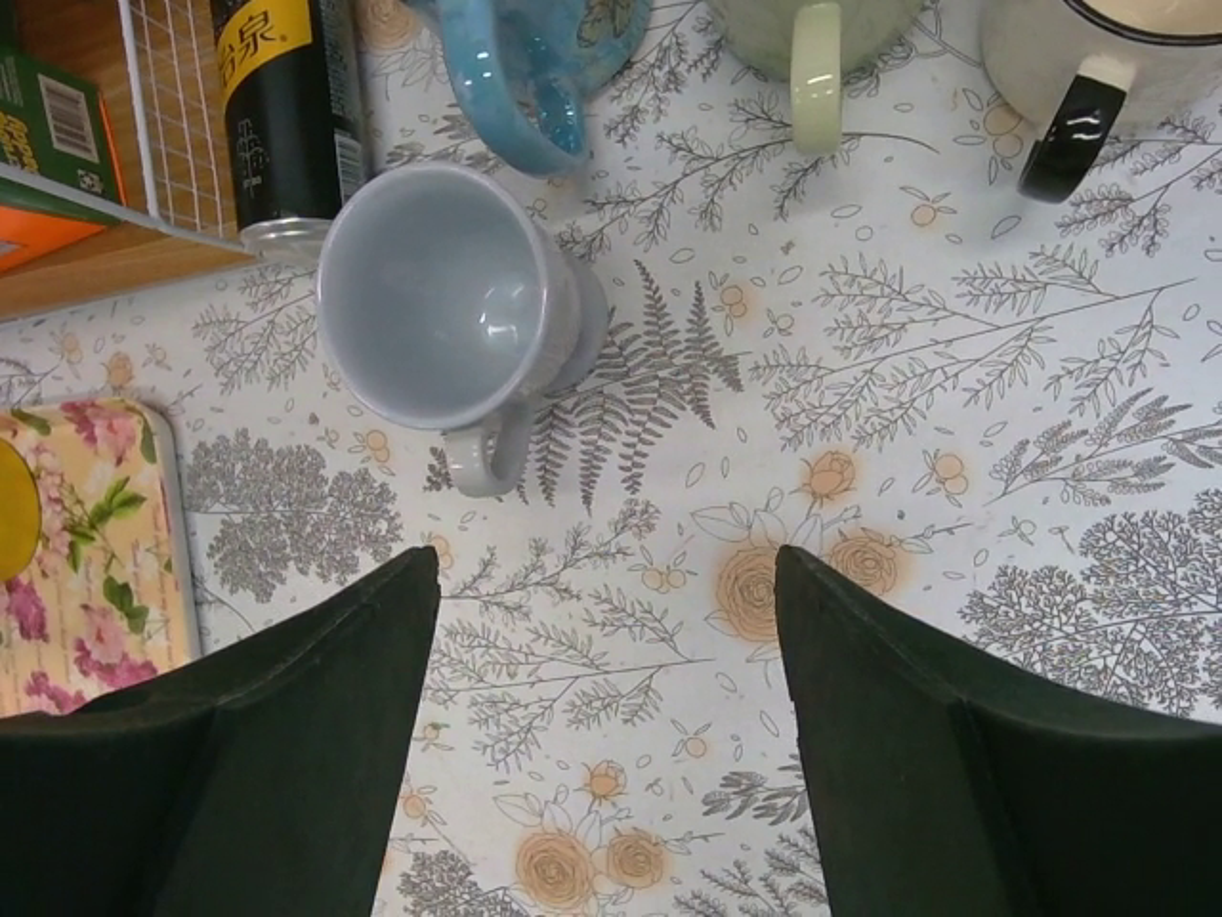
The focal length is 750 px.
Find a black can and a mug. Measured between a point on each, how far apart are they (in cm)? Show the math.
Black can: pixel (287, 52), depth: about 30.0 cm
Mug: pixel (455, 316), depth: about 31.6 cm
Offset in the image plane: about 12.3 cm
Depth offset = 31.6 - 30.0 = 1.6 cm
Total distance = sqrt(offset in the image plane^2 + depth offset^2) = sqrt(12.3^2 + 1.6^2) = 12.4 cm
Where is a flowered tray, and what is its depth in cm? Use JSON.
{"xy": [96, 602], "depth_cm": 41.8}
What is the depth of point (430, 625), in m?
0.14
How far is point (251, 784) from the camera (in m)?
0.07
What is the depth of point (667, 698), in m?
0.33
